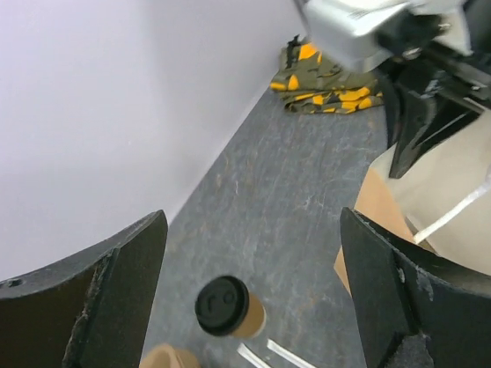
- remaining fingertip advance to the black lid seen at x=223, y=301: 9.8 centimetres.
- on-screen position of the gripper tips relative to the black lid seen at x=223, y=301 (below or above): Above.
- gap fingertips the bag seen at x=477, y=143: 21.3 centimetres.
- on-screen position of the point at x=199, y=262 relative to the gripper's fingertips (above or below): Below.
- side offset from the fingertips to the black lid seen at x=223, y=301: Left by 4.7 centimetres.
